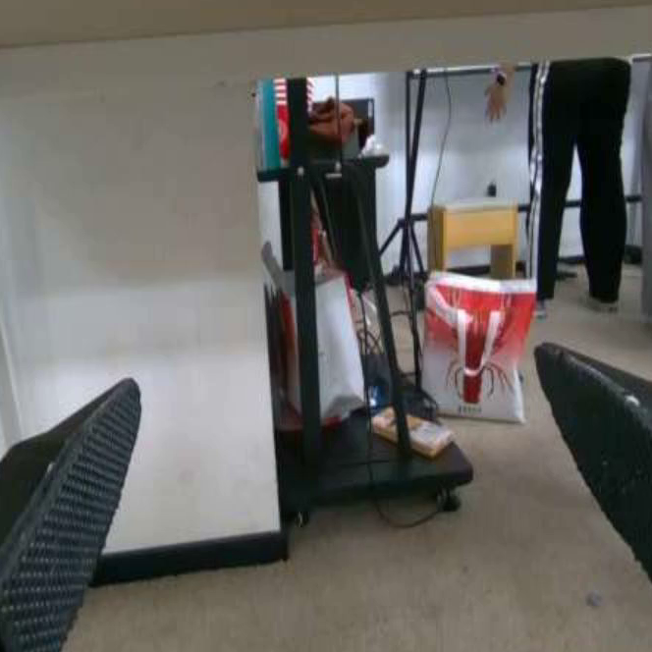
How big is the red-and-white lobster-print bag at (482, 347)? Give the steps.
True size ≈ 26.3 cm
Edge pixels: (425, 343), (523, 350)
Apparent size = √((523 − 425)² + (350 − 343)²) = 98 px
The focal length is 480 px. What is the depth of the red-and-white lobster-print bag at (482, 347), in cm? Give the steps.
Depth = focal length × true size / apparent size = 480 × 26.3 / 98 = 128.8 cm
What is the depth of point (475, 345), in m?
1.345
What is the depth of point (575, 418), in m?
0.104
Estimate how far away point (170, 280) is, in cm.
82.6
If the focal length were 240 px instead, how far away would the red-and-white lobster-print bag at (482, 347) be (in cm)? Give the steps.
Depth = focal length × true size / apparent size = 240 × 26.3 / 98 = 64.4 cm
